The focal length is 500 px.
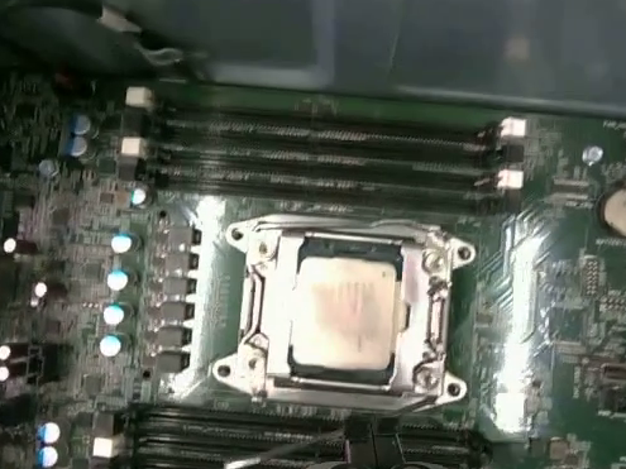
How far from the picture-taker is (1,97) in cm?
21.9

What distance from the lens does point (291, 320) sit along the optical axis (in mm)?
200

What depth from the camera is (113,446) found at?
0.188 m

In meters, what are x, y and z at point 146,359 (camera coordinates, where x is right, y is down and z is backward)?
(-0.068, 0.051, -0.206)

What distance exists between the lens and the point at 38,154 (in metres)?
0.217

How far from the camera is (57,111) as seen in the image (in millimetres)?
218

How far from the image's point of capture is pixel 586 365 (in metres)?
0.199

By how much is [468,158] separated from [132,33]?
0.448 feet

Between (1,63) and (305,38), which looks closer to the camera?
(305,38)

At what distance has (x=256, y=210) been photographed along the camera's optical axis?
0.690 feet

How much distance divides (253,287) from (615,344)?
151 millimetres

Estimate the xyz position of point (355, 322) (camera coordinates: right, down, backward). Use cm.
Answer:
(1.7, 3.5, -19.7)

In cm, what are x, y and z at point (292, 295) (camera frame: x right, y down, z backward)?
(-0.8, 2.4, -20.0)

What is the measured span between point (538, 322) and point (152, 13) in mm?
186

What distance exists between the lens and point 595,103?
20.0cm

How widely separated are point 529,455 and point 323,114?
16.4 cm

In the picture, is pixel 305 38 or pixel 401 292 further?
pixel 401 292

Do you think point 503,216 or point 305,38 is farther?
point 503,216

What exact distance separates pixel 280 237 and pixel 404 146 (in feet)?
0.209

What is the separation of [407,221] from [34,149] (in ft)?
0.523

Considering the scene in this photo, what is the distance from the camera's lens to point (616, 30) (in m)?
0.145
